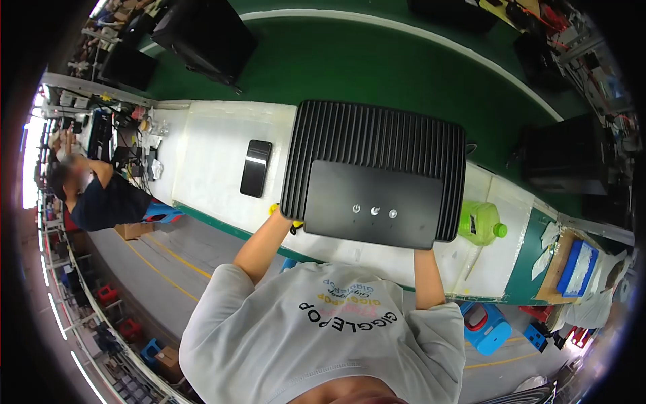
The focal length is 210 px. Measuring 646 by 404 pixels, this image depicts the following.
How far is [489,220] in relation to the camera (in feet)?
1.266

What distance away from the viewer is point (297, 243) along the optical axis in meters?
0.591

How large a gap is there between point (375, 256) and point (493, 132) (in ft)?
2.113

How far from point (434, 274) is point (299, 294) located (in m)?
0.244

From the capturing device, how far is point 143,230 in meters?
1.651

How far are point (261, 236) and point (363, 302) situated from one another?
0.208m

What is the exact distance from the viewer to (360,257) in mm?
572

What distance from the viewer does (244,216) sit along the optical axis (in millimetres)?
585

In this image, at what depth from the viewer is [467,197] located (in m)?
0.503

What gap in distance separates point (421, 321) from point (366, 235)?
24.2cm

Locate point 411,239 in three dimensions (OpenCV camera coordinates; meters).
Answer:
(0.080, 0.037, 0.195)

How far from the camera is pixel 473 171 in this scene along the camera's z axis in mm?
506

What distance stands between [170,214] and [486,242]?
2093 millimetres

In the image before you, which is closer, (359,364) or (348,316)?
(359,364)

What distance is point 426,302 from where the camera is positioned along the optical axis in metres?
0.340

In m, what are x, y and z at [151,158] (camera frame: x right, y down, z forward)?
(-0.800, -0.196, 0.632)

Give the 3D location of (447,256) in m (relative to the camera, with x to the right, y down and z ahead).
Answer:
(0.352, 0.164, 0.544)

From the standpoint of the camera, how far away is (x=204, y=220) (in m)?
0.632

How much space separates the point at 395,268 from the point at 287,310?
409mm
